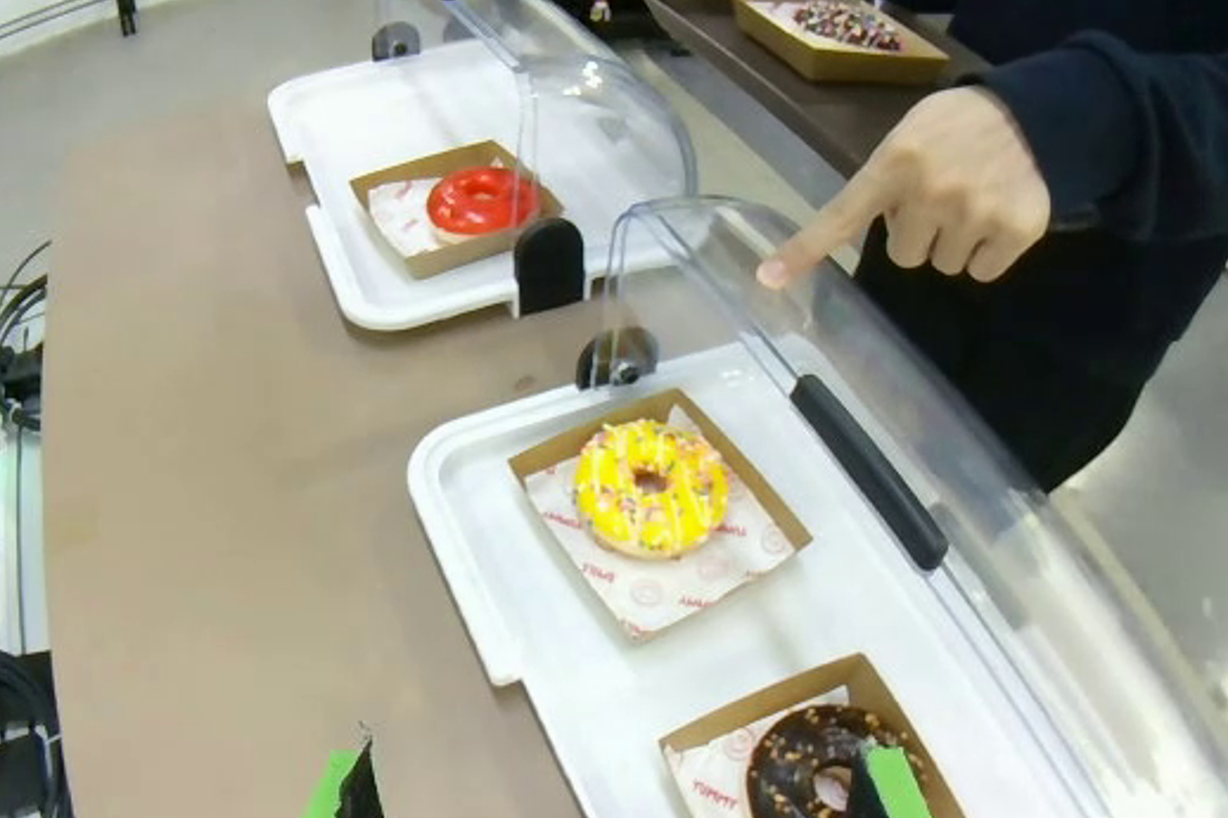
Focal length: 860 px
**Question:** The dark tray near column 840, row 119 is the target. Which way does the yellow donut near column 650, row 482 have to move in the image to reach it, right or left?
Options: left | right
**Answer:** right

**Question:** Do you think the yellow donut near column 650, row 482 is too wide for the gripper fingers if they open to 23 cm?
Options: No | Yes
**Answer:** No

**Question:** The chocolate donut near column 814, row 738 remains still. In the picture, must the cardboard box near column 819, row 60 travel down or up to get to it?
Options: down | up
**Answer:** down

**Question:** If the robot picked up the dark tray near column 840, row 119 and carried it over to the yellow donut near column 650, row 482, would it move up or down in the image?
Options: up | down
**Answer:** down

